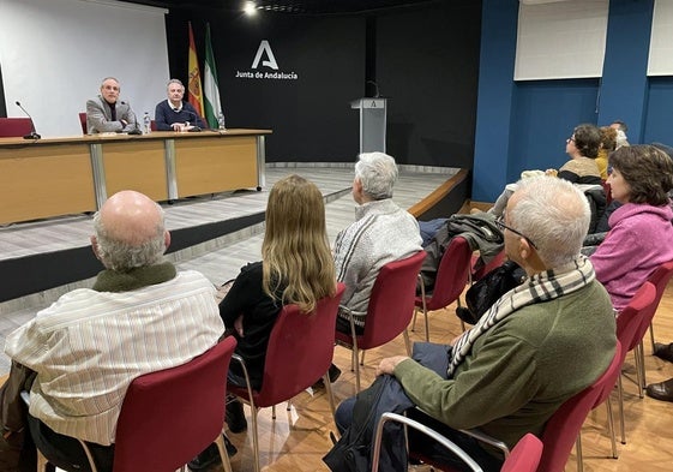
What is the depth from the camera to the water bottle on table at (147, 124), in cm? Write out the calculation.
Edge pixels: (146, 111), (147, 134)
Actual size across the view ≈ 29.4 cm
Apparent size = √((147 − 146)² + (134 − 111)²) = 23 px
Focal length ≈ 530 px
Distance from the camera = focal length × actual size / apparent size = 530 × 29.4 / 23 = 677.5 cm
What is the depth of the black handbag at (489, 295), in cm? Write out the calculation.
Edge pixels: (458, 317), (518, 265)
Actual size across the view ≈ 36.0 cm
Apparent size = √((518 − 458)² + (317 − 265)²) = 79 px
Distance from the camera = focal length × actual size / apparent size = 530 × 36.0 / 79 = 241.5 cm
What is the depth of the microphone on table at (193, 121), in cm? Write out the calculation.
Edge pixels: (193, 109), (193, 131)
Actual size across the view ≈ 27.8 cm
Apparent size = 131 − 109 = 22 px
Distance from the camera = focal length × actual size / apparent size = 530 × 27.8 / 22 = 669.7 cm
